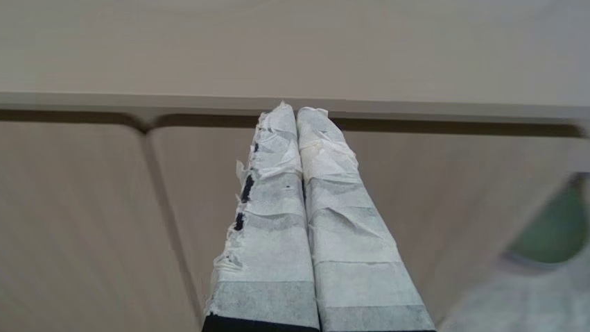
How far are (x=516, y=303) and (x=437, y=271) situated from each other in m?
0.24

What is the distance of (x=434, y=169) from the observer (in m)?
0.43

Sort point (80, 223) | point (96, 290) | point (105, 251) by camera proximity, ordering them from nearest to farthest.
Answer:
point (80, 223)
point (105, 251)
point (96, 290)

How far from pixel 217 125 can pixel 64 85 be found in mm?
132

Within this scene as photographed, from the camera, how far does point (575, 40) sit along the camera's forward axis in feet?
1.41

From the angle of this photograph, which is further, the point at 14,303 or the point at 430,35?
the point at 14,303

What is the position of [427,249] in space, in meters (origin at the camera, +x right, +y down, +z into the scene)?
(0.157, 0.099, 0.556)

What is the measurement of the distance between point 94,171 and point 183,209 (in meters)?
0.10

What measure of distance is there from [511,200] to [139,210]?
39.0cm

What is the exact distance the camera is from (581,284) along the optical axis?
0.75 m

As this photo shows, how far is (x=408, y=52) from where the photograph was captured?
408 mm

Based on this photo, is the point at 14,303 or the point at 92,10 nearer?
the point at 92,10

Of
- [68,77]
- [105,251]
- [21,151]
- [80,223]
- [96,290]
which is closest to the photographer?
[68,77]

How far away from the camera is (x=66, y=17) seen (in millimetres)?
418

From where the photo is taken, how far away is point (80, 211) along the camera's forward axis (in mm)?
492

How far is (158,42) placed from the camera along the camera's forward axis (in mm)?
401

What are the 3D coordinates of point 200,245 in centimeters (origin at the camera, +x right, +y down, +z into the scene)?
(-11.7, 9.7, 55.2)

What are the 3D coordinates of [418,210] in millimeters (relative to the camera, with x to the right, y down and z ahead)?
(128, 46, 487)

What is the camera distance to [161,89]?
0.36 metres

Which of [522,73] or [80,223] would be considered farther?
[80,223]

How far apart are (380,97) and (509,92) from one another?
0.352ft

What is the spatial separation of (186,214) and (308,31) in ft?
0.77

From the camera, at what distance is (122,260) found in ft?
1.92
